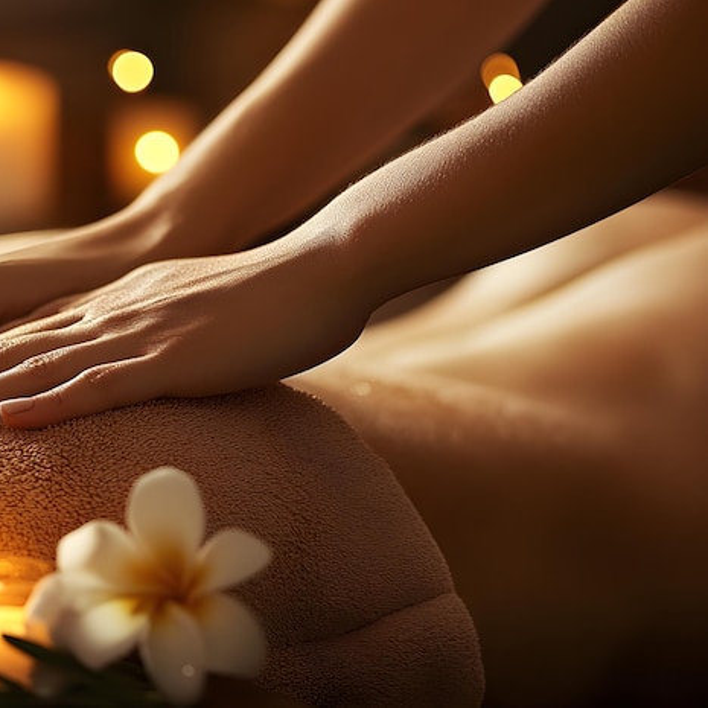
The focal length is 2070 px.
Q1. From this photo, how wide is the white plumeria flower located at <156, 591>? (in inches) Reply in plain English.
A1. The width of the white plumeria flower located at <156, 591> is 2.5 in.

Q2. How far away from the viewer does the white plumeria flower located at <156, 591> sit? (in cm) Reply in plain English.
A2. The white plumeria flower located at <156, 591> has a depth from the camera of 64.3 cm.

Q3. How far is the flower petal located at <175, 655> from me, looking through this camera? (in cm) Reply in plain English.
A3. The flower petal located at <175, 655> is at a depth of 63.2 cm.

